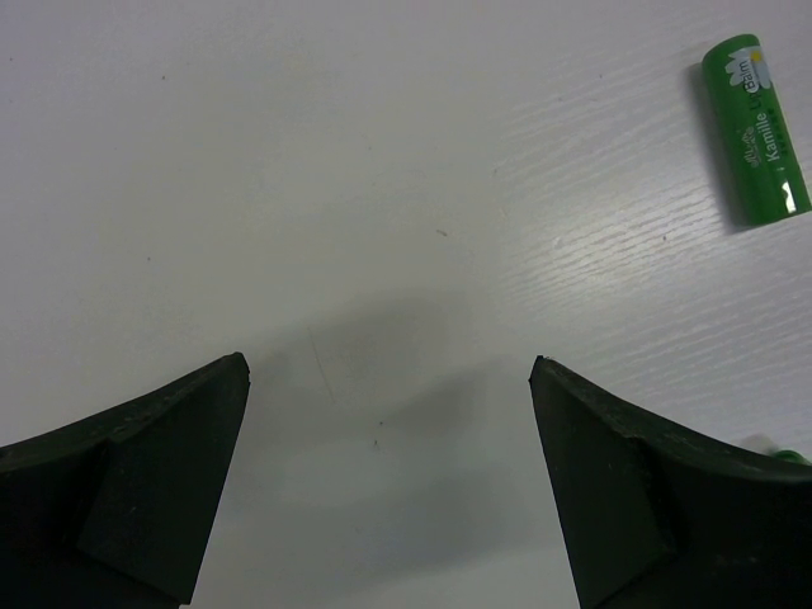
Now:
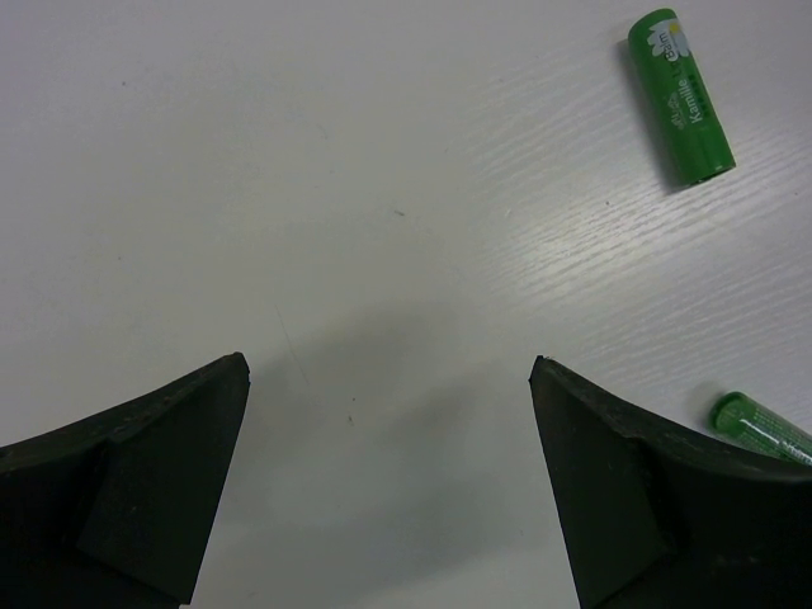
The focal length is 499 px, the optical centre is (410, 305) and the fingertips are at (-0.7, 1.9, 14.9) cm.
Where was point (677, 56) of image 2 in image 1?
[757, 87]
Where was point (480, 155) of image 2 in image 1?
[529, 177]
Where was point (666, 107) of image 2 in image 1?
[740, 141]
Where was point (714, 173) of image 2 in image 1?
[786, 215]
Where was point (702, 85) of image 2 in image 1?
[782, 121]
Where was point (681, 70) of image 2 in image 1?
[761, 103]
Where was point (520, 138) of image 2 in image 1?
[575, 162]
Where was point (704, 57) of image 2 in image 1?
[785, 88]
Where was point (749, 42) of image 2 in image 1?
out of view
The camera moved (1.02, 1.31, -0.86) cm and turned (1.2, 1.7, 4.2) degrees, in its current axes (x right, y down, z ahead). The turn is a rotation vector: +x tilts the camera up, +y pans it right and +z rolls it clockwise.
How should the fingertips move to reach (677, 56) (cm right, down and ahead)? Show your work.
In image 1: (757, 87)
Lens distortion: small
Without the rotation = (757, 87) rotated by (-1.2, -1.7, -4.2) degrees = (717, 80)
Shift in x = 717 - 677 = 40 px
Pixels from centre = 717 - 410 = 307 px
Depth = (focal length * move right - pixels from centre * move ahead) / shift = (499 * 1.02 - 307 * (-0.86)) / 40 = (508.98 - (-264.02)) / 40 = 773 / 40 = 19.3 cm
Right of the camera ≈ 10.5 cm
Down from the camera ≈ -9.7 cm
From the fingertips = (right, down, depth) - fingertips = (10.5, -9.7, 19.3) - (-0.7, 1.9, 14.9) = (11.2, -11.6, 4.4) cm
Between the fingers? no
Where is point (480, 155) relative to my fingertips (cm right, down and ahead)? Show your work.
In image 1: (529, 177)
Lens distortion: small
Without the rotation = (529, 177) rotated by (-1.2, -1.7, -4.2) degrees = (504, 181)
Shift in y = 181 - 155 = 26 px
Pixels from centre = 181 - 305 = -124 px
Depth = (focal length * move down - pixels from centre * move ahead) / shift = (499 * 1.31 - (-124) * (-0.86)) / 26 = (653.69 - 106.64) / 26 = 547.05 / 26 = 21.0 cm
Right of the camera = (x - centre x) * depth / focal length = (480 - 410) * 21.0 / 499 = 2.9 cm
Down from the camera = (y - centre y) * depth / focal length = (155 - 305) * 21.0 / 499 = -6.3 cm
From the fingertips = (right, down, depth) - fingertips = (2.9, -6.3, 21.0) - (-0.7, 1.9, 14.9) = (3.6, -8.2, 6.1) cm
Between the fingers? no
